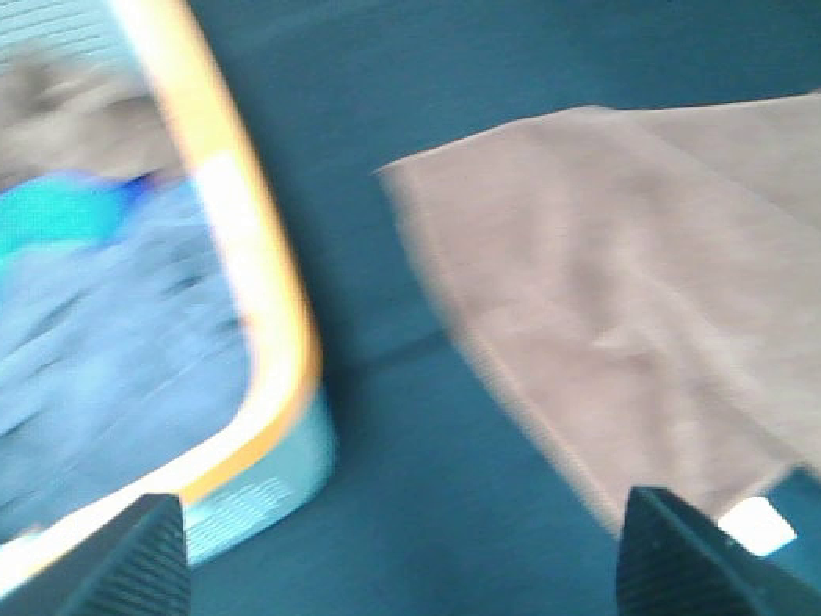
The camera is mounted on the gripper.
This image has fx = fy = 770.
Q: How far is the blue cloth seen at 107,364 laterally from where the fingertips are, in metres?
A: left 0.160 m
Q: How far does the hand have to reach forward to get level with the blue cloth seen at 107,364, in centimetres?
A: 30.2 cm
